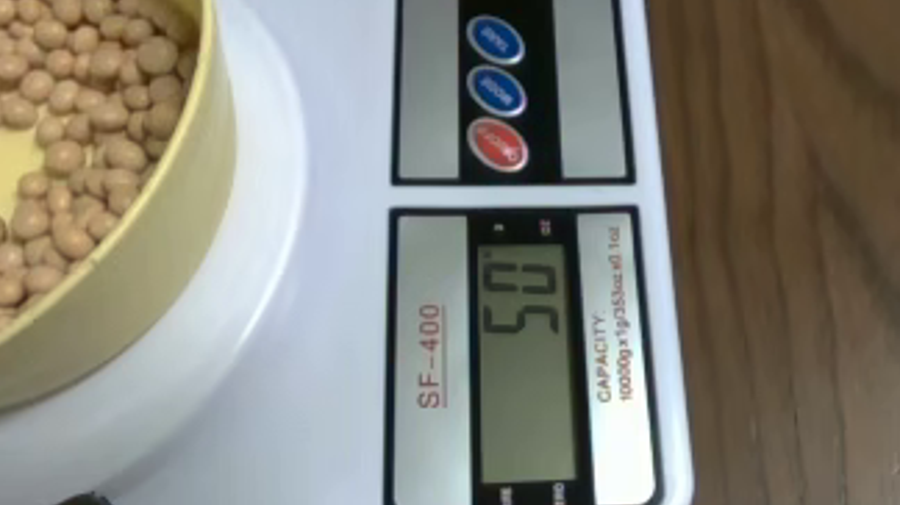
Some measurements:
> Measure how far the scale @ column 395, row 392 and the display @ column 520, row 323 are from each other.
Around 3.0 cm
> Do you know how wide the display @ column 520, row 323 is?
Around 1.9 cm
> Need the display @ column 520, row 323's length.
Around 5.1 cm
